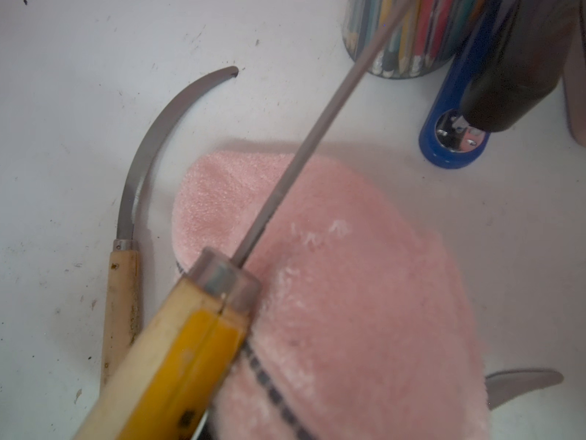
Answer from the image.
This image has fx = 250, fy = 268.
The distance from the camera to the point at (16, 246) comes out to 19.5 cm.
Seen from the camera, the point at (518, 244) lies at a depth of 17.3 cm.
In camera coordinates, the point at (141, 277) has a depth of 18.3 cm.
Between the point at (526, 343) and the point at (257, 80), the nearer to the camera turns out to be the point at (526, 343).
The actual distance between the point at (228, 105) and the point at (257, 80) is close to 3.2 cm.
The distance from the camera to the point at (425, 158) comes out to 18.5 cm.
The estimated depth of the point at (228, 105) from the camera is 20.3 cm.
